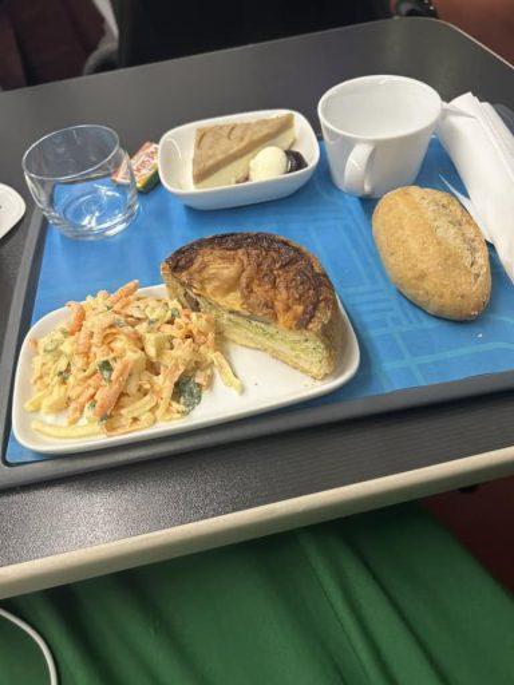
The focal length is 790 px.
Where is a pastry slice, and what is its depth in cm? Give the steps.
Position in the image: (261, 296)
Endpoints: (178, 249), (341, 341)
Size in pixels = sqrt((341 - 178)**2 + (341 - 249)**2) = 187 px
Actual size ~ 11.0 cm
Distance from the camera = focal length * actual size / size in pixels = 790 * 11.0 / 187 = 46.5 cm
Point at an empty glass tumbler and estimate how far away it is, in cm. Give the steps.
Position in the image: (82, 181)
Endpoints: (46, 135), (121, 229)
Size in pixels = sqrt((121 - 46)**2 + (229 - 135)**2) = 120 px
Actual size ~ 8.5 cm
Distance from the camera = focal length * actual size / size in pixels = 790 * 8.5 / 120 = 56.0 cm
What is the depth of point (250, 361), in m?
0.463
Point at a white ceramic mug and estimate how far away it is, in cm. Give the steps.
Position in the image: (378, 131)
Endpoints: (340, 189), (412, 79)
Size in pixels = sqrt((412 - 340)**2 + (189 - 79)**2) = 131 px
Actual size ~ 9.0 cm
Distance from the camera = focal length * actual size / size in pixels = 790 * 9.0 / 131 = 54.3 cm
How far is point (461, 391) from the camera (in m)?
0.434
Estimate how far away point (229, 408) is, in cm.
43.7
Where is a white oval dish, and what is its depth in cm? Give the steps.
Position in the image: (213, 403)
Endpoints: (12, 408), (355, 371)
Size in pixels = sqrt((355 - 12)**2 + (408 - 371)**2) = 345 px
Actual size ~ 19.3 cm
Distance from the camera = focal length * actual size / size in pixels = 790 * 19.3 / 345 = 44.2 cm
